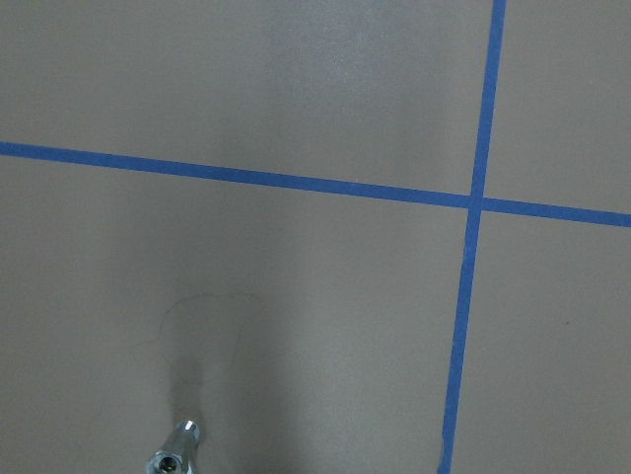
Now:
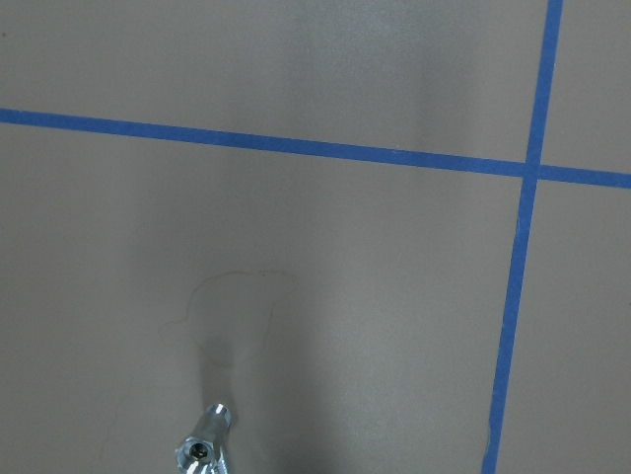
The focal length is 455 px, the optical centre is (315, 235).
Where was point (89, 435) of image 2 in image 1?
[61, 454]
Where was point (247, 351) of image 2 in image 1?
[217, 369]
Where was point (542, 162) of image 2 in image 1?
[485, 195]
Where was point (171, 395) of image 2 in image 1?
[142, 413]
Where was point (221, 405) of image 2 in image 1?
[190, 421]
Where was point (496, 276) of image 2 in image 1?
[446, 298]
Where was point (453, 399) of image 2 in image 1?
[408, 413]
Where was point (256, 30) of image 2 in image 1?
[228, 73]
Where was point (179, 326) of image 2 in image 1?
[152, 346]
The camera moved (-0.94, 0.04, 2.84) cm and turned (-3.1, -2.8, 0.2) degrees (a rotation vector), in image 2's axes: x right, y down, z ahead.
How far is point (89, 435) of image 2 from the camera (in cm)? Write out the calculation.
Match in image 1: (61, 454)
Lens distortion: small
With the camera's turn undone = (61, 454) rotated by (3.1, 2.8, -0.2) degrees = (96, 420)
Parallax in y = 420 - 435 = -15 px
Pixels from centre = 420 - 235 = 185 px
Depth = (focal length × move down - pixels from centre × move ahead) / parallax = (455 × 0.04 - 185 × 2.84) / (-15) = (18.2 - 525.4) / (-15) = -507.2 / (-15) = 33.8 cm
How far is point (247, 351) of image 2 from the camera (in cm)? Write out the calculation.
Match in image 1: (217, 369)
Lens distortion: small
With the camera's turn undone = (217, 369) rotated by (3.1, 2.8, -0.2) degrees = (242, 342)
Parallax in y = 342 - 351 = -9 px, too small to triangulate
Depth by eye ≈ 33.4 cm
